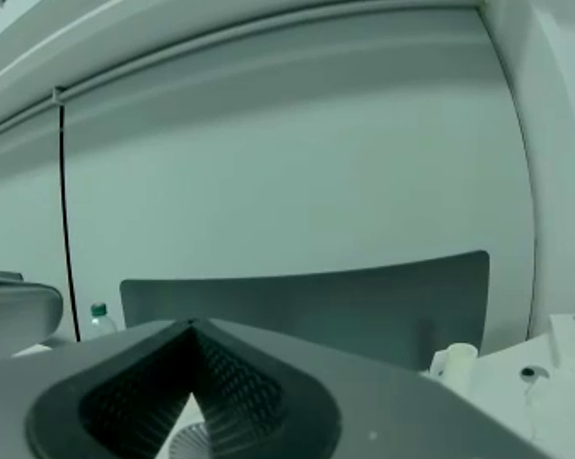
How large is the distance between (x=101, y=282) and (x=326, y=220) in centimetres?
82.7

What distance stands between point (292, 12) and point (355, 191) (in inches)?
23.50

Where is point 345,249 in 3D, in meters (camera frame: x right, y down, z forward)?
(0.164, 0.058, 0.761)

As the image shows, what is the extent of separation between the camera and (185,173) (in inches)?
29.75

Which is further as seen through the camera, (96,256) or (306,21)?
(96,256)

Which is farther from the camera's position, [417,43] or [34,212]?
[34,212]

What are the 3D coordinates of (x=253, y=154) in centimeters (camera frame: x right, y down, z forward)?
(-9.5, -22.3, 74.7)

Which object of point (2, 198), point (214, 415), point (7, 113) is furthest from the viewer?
point (2, 198)

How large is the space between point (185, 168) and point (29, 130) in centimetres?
90.7

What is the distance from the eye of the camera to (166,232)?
2.530ft

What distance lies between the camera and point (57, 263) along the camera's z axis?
79.7 centimetres

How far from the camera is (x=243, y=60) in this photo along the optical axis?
28.55 inches

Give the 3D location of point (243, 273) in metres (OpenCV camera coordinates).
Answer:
(-0.129, 0.135, 0.773)

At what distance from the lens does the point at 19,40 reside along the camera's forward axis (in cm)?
49.1

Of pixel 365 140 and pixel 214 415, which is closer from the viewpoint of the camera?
pixel 214 415

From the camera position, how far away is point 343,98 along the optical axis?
2.397ft

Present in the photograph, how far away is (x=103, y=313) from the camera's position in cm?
41.9

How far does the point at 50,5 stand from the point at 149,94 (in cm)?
54.3

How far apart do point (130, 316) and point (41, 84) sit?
1.041 m

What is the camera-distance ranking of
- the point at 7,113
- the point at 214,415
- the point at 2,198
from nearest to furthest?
the point at 214,415, the point at 7,113, the point at 2,198

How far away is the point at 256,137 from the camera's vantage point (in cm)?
74.4

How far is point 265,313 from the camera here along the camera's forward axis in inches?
20.05

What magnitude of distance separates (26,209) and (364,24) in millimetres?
1576
